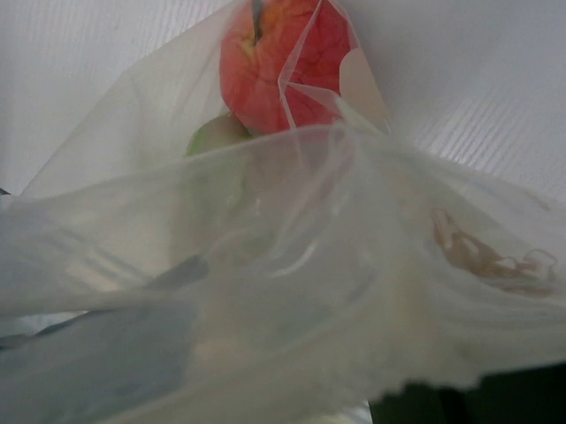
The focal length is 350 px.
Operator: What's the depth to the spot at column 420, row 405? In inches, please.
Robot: ~2.8 in
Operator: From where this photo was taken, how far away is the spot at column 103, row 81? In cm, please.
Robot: ~22.9 cm
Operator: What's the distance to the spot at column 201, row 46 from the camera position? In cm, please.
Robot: ~20.5 cm
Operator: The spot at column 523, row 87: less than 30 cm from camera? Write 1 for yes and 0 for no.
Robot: 1
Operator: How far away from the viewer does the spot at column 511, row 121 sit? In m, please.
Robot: ~0.181 m
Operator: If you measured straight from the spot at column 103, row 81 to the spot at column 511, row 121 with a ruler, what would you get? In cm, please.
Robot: ~24.9 cm
